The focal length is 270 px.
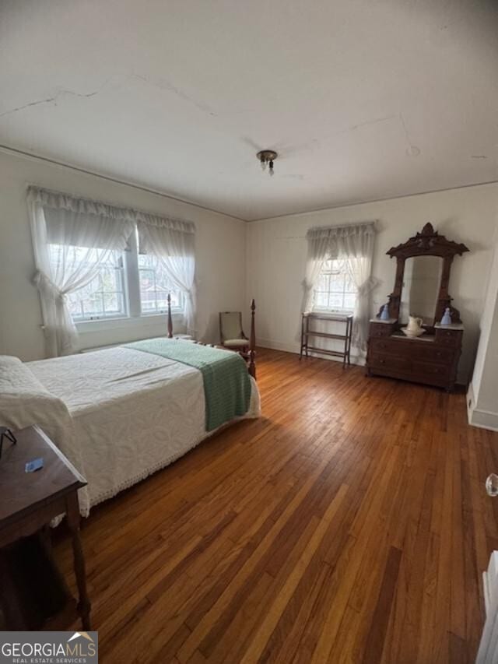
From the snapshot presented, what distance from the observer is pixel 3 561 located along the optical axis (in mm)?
1079

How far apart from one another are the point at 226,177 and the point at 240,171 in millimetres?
233

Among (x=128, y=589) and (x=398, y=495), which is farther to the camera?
(x=398, y=495)

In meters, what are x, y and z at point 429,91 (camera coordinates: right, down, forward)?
(1.06, -1.41, 1.57)

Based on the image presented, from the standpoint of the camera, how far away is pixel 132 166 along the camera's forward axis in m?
2.78

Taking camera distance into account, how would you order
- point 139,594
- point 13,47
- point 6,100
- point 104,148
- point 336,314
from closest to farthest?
point 139,594 < point 13,47 < point 6,100 < point 104,148 < point 336,314

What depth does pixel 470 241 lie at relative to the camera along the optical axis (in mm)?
3262

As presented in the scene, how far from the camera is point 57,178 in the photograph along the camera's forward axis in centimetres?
275

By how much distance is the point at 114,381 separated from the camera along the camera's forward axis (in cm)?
184

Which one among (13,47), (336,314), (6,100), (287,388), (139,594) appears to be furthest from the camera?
(336,314)

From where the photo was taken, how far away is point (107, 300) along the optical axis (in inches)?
133

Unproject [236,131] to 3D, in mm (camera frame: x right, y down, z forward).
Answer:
(-99, -1546, 2053)

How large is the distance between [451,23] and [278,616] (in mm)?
2586

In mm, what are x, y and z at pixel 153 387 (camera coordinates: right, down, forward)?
(-639, 370, 1788)

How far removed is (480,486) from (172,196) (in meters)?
4.33

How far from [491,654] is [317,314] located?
3.80 metres

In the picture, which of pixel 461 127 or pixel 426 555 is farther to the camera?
pixel 461 127

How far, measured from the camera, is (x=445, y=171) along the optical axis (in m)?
2.73

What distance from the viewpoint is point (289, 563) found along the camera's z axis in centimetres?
126

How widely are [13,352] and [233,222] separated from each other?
12.3 feet

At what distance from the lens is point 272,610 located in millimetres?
1080

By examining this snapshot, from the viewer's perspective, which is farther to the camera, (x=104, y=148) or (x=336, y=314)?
(x=336, y=314)

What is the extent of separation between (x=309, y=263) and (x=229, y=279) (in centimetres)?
146
